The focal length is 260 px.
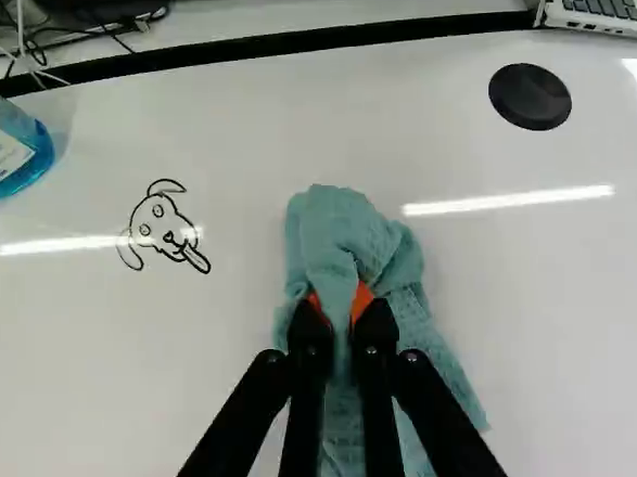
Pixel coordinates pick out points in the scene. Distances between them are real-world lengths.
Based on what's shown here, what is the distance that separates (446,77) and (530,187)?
152mm

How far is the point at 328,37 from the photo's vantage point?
1.022 feet

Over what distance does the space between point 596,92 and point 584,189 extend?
12.8 centimetres

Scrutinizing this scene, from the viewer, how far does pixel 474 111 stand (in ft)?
0.89

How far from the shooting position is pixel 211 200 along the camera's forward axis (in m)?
0.27

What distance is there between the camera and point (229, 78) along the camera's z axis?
303 millimetres

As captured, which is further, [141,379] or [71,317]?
[71,317]

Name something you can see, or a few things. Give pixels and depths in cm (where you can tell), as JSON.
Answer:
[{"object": "open laptop", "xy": [600, 2], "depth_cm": 27.5}, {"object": "bunched green towel", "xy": [352, 232]}, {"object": "round black disc", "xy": [532, 98], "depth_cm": 26.7}]

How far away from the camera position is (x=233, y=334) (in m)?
0.23

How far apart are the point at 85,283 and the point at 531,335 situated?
40.4cm

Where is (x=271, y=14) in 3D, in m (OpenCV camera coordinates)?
(-0.055, -0.268, 0.322)

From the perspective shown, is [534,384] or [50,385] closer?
[534,384]

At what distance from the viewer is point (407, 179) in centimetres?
25.5

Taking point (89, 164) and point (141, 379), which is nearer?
point (141, 379)

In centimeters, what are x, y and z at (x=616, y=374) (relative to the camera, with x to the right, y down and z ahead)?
(25.5, 11.6, 18.9)

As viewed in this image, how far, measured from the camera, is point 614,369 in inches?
7.48

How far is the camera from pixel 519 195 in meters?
0.24

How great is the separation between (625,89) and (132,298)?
1.864ft
